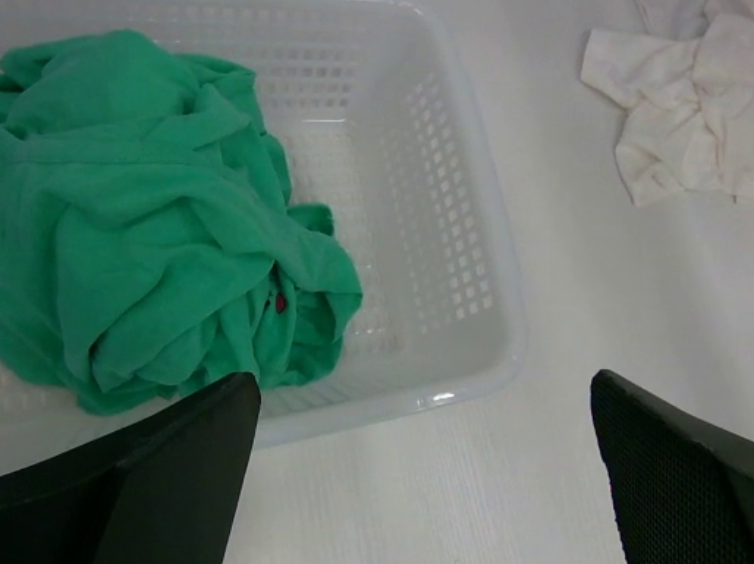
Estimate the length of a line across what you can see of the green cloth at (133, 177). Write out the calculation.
True size ≈ 18.0 cm
Edge pixels: (112, 32), (166, 396)
Apparent size = sqrt((166 - 112)^2 + (396 - 32)^2) = 368 px
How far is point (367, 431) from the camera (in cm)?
39.5
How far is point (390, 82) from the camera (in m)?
0.40
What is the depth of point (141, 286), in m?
0.24
